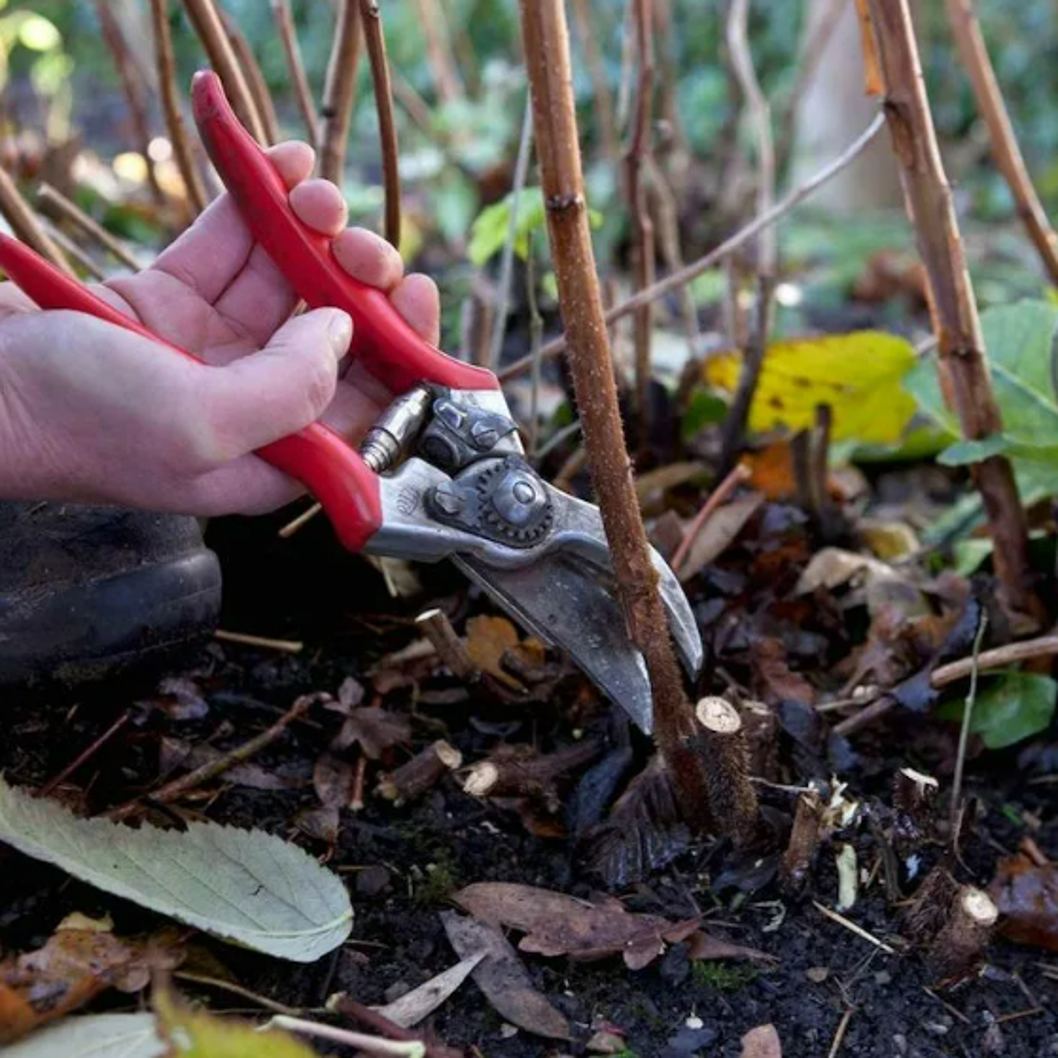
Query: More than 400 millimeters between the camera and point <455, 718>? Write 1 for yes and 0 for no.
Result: 1
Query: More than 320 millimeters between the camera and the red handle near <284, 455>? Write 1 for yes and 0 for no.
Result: 1
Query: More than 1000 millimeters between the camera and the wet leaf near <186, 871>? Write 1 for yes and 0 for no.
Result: 0
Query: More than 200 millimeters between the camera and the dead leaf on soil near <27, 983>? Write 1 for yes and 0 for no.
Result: 1
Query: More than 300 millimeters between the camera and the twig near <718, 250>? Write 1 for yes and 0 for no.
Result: 1
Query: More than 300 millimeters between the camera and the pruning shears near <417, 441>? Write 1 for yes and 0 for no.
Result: 1
